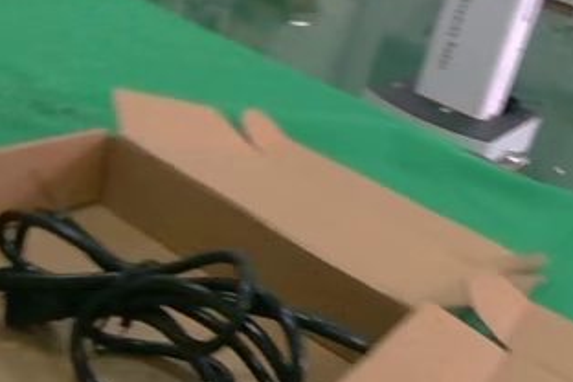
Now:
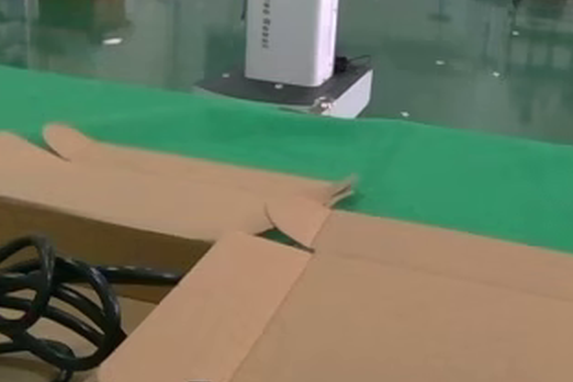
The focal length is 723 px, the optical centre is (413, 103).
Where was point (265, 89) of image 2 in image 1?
[432, 109]
